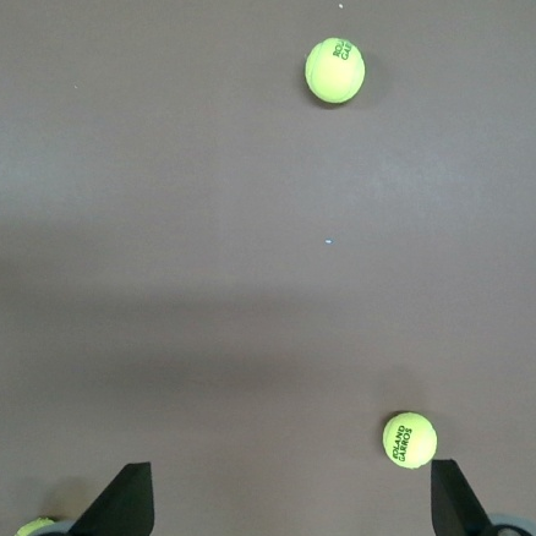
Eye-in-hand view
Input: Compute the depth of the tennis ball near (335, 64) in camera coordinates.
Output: 51.6 cm
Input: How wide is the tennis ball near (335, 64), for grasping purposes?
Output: 6.6 cm
